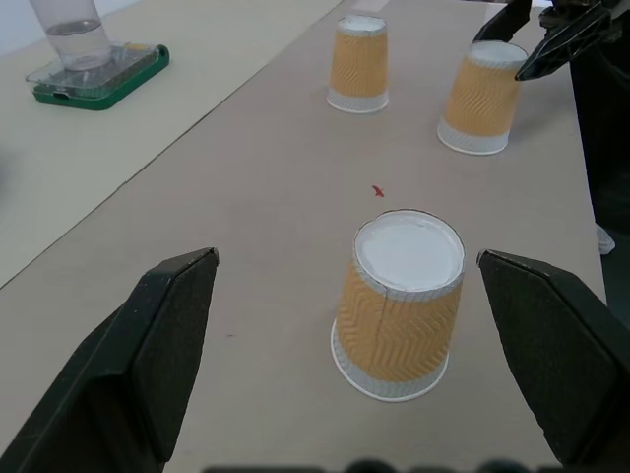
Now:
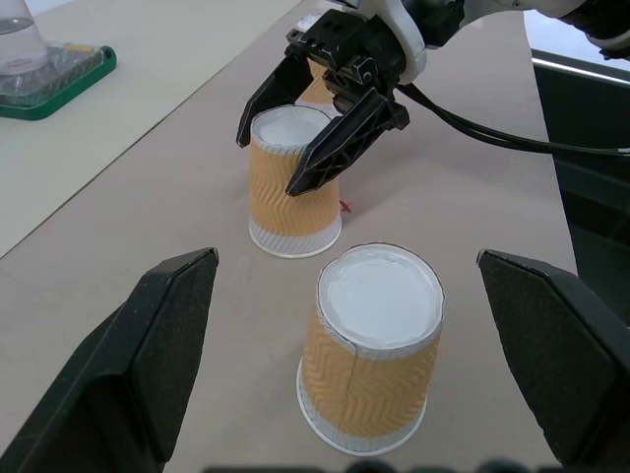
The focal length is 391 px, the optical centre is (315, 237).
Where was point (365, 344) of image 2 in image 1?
[395, 287]
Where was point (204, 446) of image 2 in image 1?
[249, 385]
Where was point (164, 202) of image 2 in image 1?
[214, 183]
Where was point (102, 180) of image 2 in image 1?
[159, 163]
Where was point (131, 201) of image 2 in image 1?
[184, 181]
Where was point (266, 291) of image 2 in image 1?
[304, 261]
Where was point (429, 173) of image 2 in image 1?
[459, 163]
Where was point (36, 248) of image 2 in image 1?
[104, 219]
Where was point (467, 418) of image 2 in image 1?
[484, 376]
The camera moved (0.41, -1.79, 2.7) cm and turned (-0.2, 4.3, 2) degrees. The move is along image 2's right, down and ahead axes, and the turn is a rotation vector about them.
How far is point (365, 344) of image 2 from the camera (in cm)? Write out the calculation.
Same point in image 1: (395, 287)
Lens distortion: small
Corrected for the turn = (395, 287) rotated by (0.2, -4.3, -2) degrees = (366, 283)
Parallax in y = 283 − 344 = -61 px
Pixels from centre = 283 − 237 = 46 px
Depth = (focal length × move down − pixels from centre × move ahead) ÷ parallax = (391 × (-1.79) − 46 × 2.7) ÷ (-61) = (-699.89 − 124.2) ÷ (-61) = -824.09 ÷ (-61) = 13.5 cm
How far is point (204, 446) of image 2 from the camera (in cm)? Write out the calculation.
Same point in image 1: (249, 385)
Lens distortion: small
Corrected for the turn = (249, 385) rotated by (0.2, -4.3, -2) degrees = (224, 388)
Parallax in y = 388 − 446 = -58 px
Pixels from centre = 388 − 237 = 151 px
Depth = (focal length × move down − pixels from centre × move ahead) ÷ parallax = (391 × (-1.79) − 151 × 2.7) ÷ (-58) = (-699.89 − 407.7) ÷ (-58) = -1107.59 ÷ (-58) = 19.1 cm
